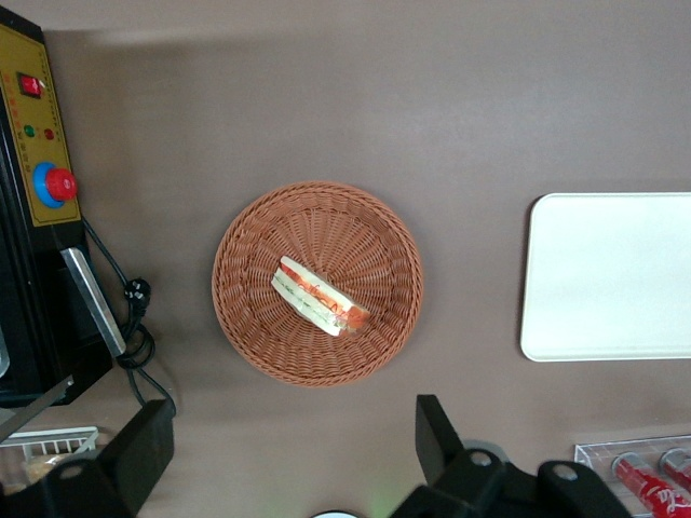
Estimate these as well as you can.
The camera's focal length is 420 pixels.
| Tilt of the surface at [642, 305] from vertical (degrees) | 90 |
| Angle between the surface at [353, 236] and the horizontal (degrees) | 1 |
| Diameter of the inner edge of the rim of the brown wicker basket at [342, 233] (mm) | 276 |
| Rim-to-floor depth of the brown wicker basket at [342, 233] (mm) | 45 |
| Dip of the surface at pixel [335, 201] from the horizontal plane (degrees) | 49 |
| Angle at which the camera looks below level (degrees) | 80 |
